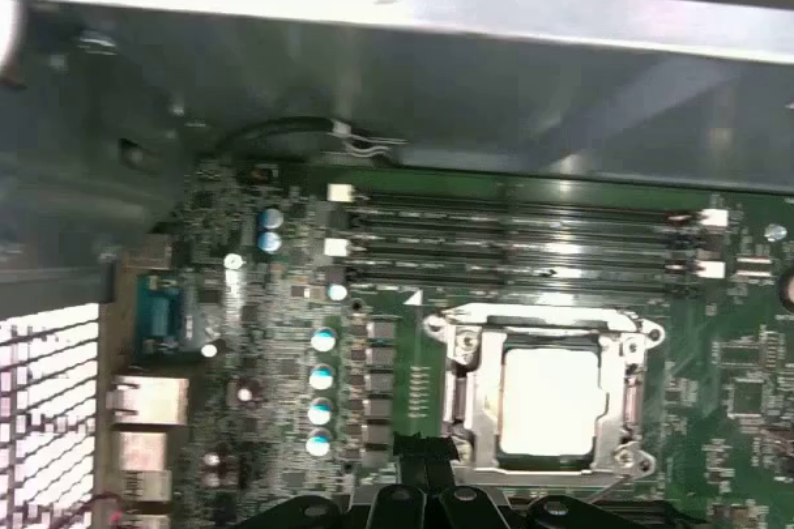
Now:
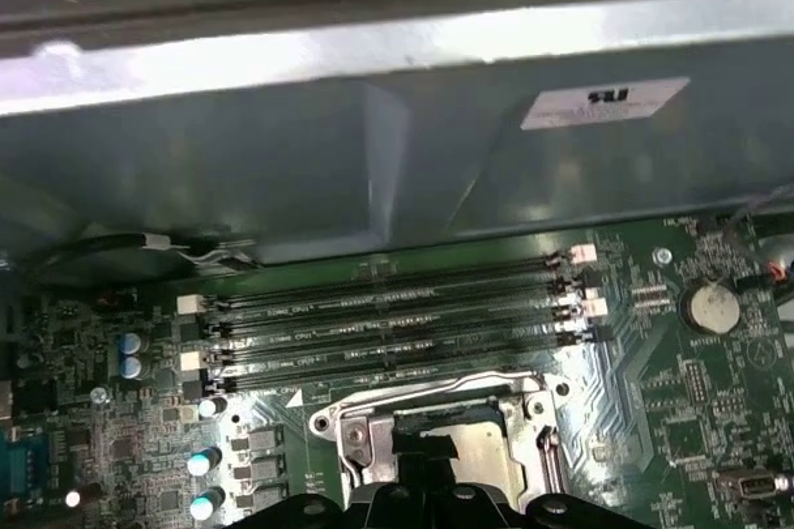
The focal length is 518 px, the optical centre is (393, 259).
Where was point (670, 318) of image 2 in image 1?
[766, 290]
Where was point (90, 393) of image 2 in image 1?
[225, 258]
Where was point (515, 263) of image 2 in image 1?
[643, 212]
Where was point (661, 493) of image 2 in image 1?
[714, 437]
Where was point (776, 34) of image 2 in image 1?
out of view
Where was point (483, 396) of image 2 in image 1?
[586, 328]
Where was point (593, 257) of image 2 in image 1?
[723, 224]
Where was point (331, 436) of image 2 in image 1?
[443, 338]
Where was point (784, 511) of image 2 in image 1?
out of view
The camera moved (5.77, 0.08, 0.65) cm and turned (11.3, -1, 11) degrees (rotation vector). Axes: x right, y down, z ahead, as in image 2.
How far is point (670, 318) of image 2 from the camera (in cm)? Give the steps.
In image 1: (766, 290)
Lens distortion: small
With the camera's turn undone = (766, 290) rotated by (-11.3, 1, -11) degrees = (796, 319)
Disparity in x = 796 - 670 = 126 px
Pixels from centre = 796 - 393 = 403 px
Depth = (focal length * move right - pixels from centre * move ahead) / disparity = (518 * 5.77 - 403 * 0.65) / 126 = (2988.86 - 261.95) / 126 = 2726.91 / 126 = 21.6 cm
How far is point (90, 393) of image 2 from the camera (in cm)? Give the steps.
In image 1: (225, 258)
Lens distortion: small
With the camera's turn undone = (225, 258) rotated by (-11.3, 1, -11) degrees = (244, 393)
Disparity in x = 244 - 90 = 154 px
Pixels from centre = 244 - 393 = -149 px
Depth = (focal length * move right - pixels from centre * move ahead) / disparity = (518 * 5.77 - (-149) * 0.65) / 154 = (2988.86 - (-96.85)) / 154 = 3085.71 / 154 = 20.0 cm
